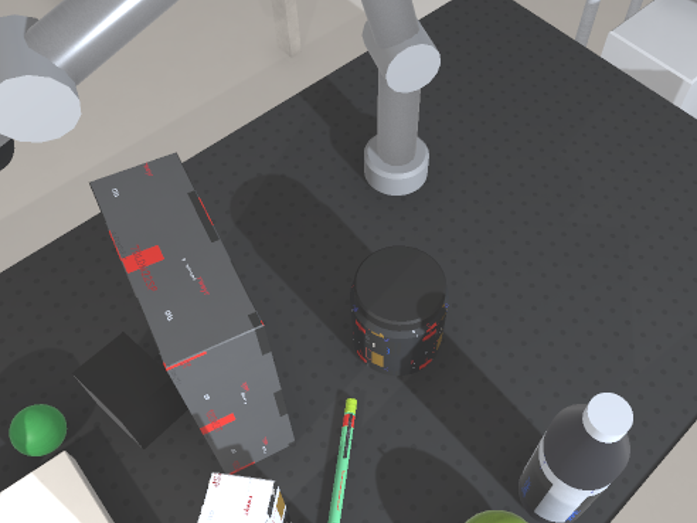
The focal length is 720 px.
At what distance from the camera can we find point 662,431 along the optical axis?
2.041ft

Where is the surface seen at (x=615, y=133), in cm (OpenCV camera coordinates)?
(31.6, -15.1, 82.5)

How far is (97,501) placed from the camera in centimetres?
58.9

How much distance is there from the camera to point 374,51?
0.65 meters

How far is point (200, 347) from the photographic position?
44.4 cm

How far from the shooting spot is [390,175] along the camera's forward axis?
754 millimetres

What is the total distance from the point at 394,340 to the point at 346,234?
18.6 centimetres

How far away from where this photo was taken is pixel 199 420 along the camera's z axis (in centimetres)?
51.0

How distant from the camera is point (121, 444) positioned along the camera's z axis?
2.086 feet

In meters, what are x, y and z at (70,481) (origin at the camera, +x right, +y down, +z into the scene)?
(-0.222, 0.177, 0.594)

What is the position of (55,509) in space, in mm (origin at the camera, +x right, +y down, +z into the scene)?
(-228, 195, 582)

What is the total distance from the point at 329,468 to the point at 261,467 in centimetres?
5.8

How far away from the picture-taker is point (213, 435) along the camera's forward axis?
1.772ft

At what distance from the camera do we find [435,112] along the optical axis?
849 millimetres

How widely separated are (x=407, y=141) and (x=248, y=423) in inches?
13.09
